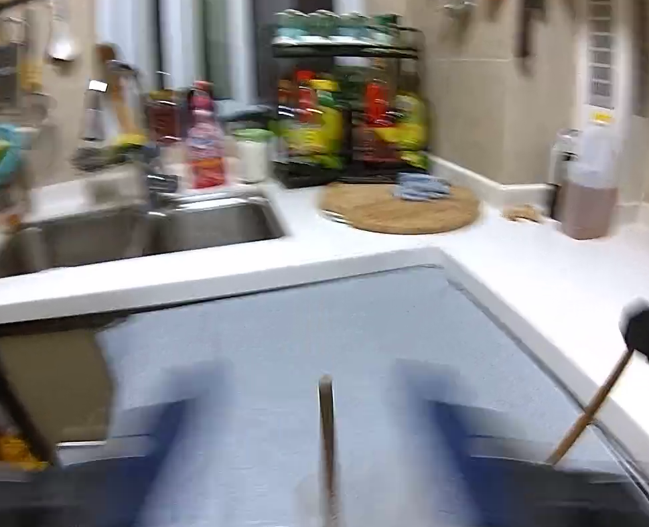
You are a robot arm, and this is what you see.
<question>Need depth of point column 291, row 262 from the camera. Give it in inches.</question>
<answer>~25.0 in</answer>
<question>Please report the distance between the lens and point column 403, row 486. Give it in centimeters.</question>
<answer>~32.7 cm</answer>
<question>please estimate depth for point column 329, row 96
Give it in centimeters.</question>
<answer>~97.4 cm</answer>
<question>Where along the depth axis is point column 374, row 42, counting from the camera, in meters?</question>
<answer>~0.949 m</answer>
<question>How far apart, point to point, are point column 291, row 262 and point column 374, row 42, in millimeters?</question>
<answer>~674 mm</answer>
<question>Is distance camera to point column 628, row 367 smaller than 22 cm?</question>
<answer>no</answer>
